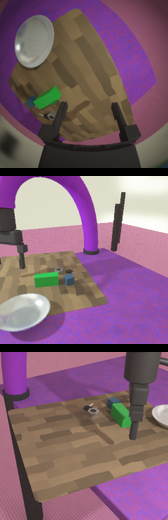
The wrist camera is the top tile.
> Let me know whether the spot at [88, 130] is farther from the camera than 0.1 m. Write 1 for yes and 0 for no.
1
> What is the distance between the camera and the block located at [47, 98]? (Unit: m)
0.175 m or so.
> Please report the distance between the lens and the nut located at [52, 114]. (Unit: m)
That's 0.235 m.
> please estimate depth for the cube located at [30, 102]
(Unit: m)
0.200 m from the camera.
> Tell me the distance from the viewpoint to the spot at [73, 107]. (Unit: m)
About 0.231 m from the camera.
